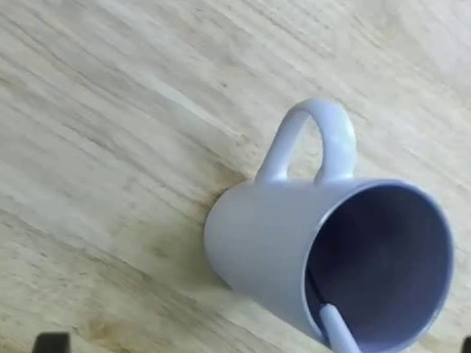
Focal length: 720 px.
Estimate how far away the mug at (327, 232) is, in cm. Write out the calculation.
Actual size ≈ 12.0 cm
Edges: (258, 173), (432, 320)
Apparent size = sqrt((432 - 258)^2 + (320 - 173)^2) = 228 px
Distance = focal length * actual size / apparent size = 720 * 12.0 / 228 = 37.9 cm
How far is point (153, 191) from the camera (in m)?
0.423
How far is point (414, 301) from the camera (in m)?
0.355
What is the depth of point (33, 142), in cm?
39.5
